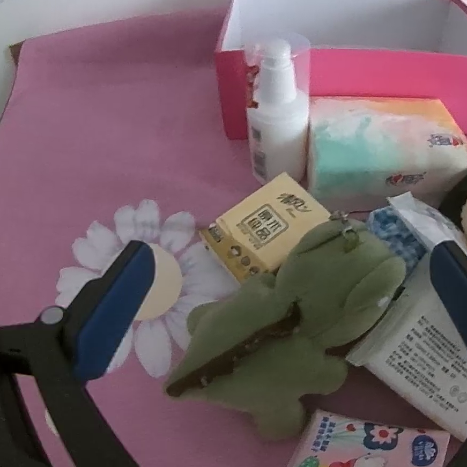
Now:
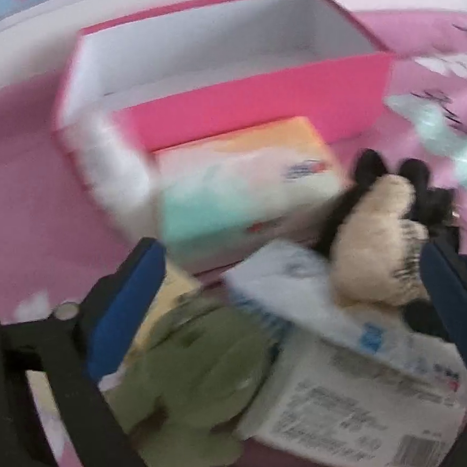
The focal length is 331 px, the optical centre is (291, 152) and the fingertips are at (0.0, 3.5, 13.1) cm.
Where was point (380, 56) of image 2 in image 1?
out of view
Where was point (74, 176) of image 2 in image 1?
[214, 103]
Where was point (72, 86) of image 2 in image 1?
[229, 24]
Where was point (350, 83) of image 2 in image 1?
out of view
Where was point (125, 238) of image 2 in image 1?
[264, 167]
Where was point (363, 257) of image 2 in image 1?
out of view
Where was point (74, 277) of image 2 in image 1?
[195, 194]
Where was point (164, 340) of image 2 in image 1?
[316, 247]
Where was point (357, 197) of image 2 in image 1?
out of view
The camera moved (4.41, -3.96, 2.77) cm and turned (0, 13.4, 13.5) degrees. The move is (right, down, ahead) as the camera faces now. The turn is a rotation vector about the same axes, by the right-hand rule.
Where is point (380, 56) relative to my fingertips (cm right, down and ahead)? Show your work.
Match in image 1: out of view, so can't triangulate
Depth by eye: about 25.8 cm
Right of the camera: about 7.4 cm
Down from the camera: about -8.0 cm
From the fingertips = (right, down, depth) - fingertips = (7.4, -8.0, 25.8) - (0.0, 3.5, 13.1) = (7.4, -11.5, 12.7) cm
If I closed now, would that point be between the fingertips? no
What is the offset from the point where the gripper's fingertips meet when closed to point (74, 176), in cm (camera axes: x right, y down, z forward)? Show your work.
Match in image 1: (214, 103)
Lens distortion: too large to triangulate
Depth by eye: about 27.9 cm
Right of the camera: about -21.7 cm
Down from the camera: about 2.4 cm
From the fingertips = (right, down, depth) - fingertips = (-21.7, 2.4, 27.9) - (0.0, 3.5, 13.1) = (-21.7, -1.1, 14.8) cm
If I closed now, would that point be between the fingertips? no
